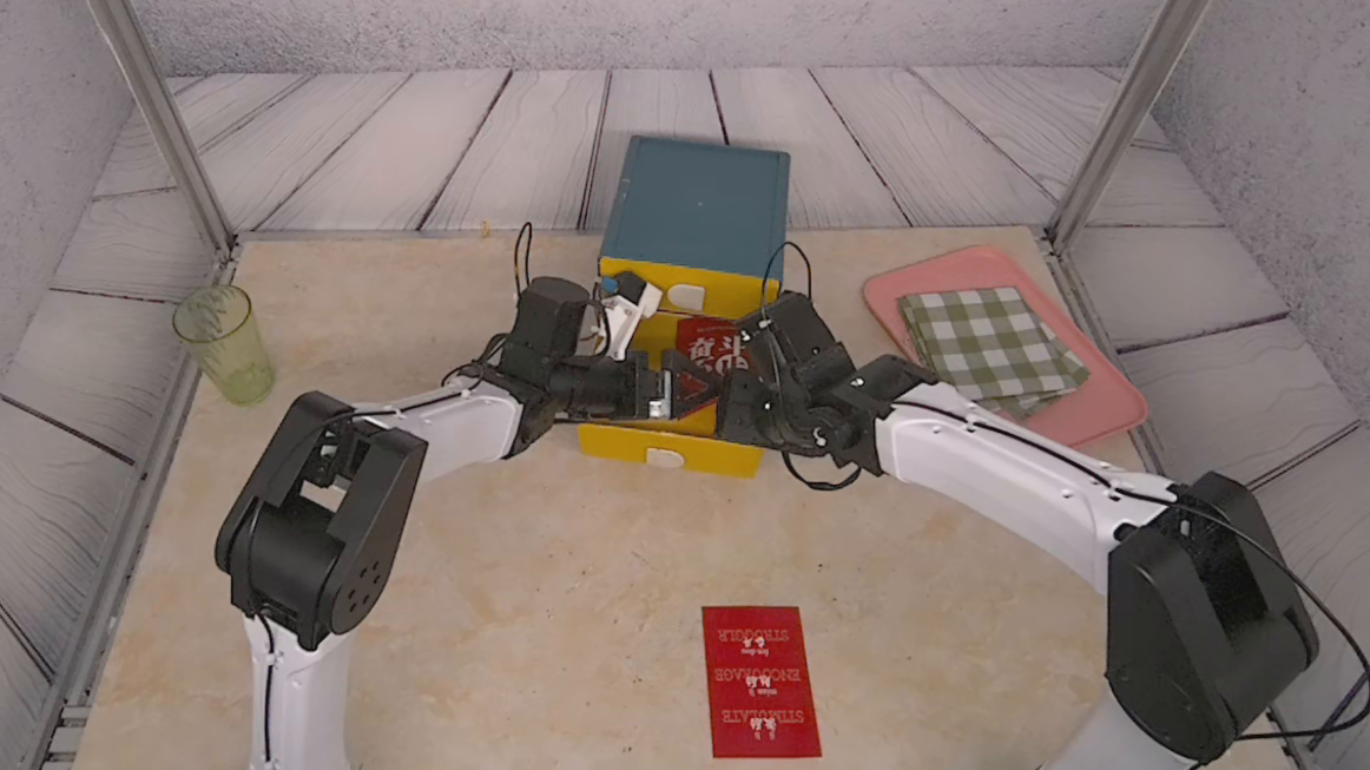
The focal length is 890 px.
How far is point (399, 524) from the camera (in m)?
0.559
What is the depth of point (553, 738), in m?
0.822
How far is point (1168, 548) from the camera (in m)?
0.461
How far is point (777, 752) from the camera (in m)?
0.823
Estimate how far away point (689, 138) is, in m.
1.151
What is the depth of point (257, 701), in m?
0.594
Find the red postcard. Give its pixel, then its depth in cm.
(758, 691), 84.2 cm
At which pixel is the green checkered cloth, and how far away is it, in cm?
(993, 343), 109.5 cm
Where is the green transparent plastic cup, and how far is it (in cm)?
(244, 376), 103.6 cm
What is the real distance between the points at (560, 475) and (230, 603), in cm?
48.1
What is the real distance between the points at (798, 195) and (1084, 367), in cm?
41.3
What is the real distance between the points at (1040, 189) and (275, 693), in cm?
112.3
